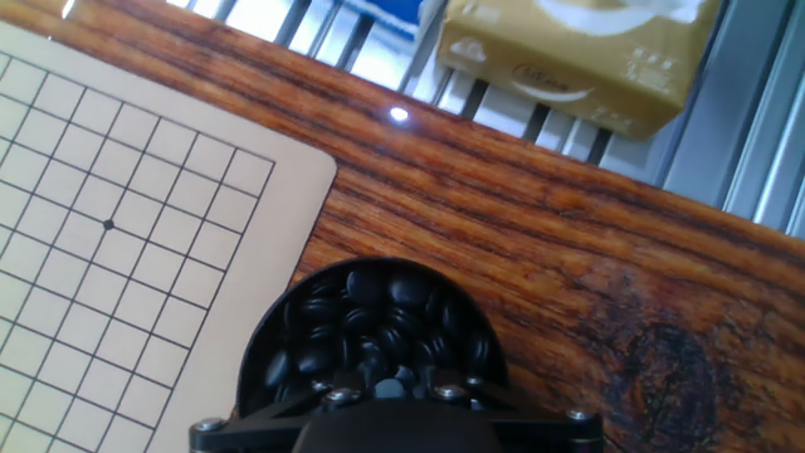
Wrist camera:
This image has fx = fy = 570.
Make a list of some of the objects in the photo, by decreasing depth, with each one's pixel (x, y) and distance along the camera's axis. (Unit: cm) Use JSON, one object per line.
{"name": "yellow tissue package", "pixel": [628, 68], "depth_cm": 28.9}
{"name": "black go stone", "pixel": [408, 290], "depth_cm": 27.9}
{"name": "black go stone", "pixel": [435, 302], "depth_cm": 27.9}
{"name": "black bowl", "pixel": [424, 317], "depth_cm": 27.9}
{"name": "black go stone", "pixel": [364, 286], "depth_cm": 27.8}
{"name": "black go stone", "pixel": [404, 321], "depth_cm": 27.8}
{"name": "black go stone", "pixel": [359, 320], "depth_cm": 27.8}
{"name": "black go stone", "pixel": [370, 349], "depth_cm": 27.8}
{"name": "black go stone", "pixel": [455, 320], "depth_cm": 27.8}
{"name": "black go stone", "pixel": [389, 337], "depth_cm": 27.7}
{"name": "black go stone", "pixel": [331, 286], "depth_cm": 27.7}
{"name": "black go stone", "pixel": [320, 332], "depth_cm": 27.7}
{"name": "black go stone", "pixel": [347, 350], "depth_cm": 27.7}
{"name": "black go stone", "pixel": [315, 310], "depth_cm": 27.6}
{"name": "black go stone", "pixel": [312, 359], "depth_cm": 27.6}
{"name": "black go stone", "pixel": [444, 356], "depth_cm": 27.6}
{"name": "black go stone", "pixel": [478, 344], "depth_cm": 27.5}
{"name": "black go stone", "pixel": [278, 369], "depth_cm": 27.3}
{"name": "black go stone", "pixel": [293, 389], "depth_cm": 27.3}

